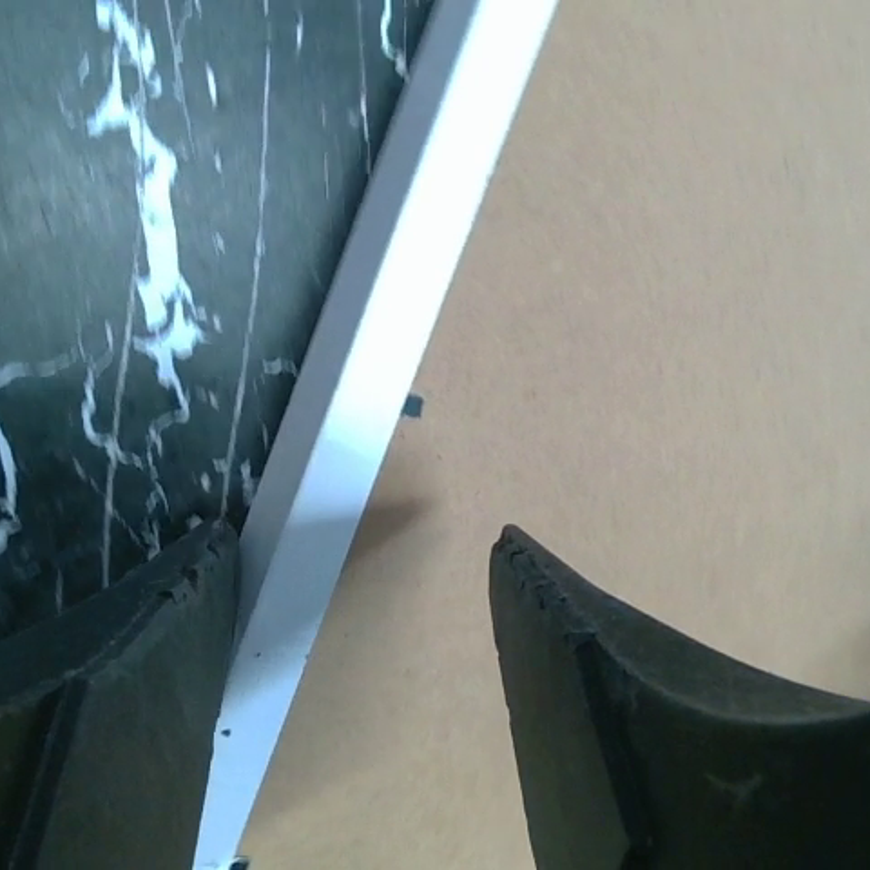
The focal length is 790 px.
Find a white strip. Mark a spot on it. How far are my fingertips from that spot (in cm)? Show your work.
Where the fingertips would meet: pixel (361, 536), depth ≈ 14.9 cm
White strip: pixel (481, 40), depth ≈ 14.6 cm
Forward = object depth - fingertip depth = 14.6 - 14.9 = -0.3 cm
Right of the fingertips ≈ 2.2 cm
Down from the fingertips ≈ -9.3 cm
Distance = sqrt(forward^2 + right^2 + down^2) = sqrt((-0.3)^2 + 2.2^2 + (-9.3)^2) = 9.6 cm
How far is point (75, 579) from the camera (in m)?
0.14
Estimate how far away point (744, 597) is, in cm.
24.9
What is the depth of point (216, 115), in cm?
13.1
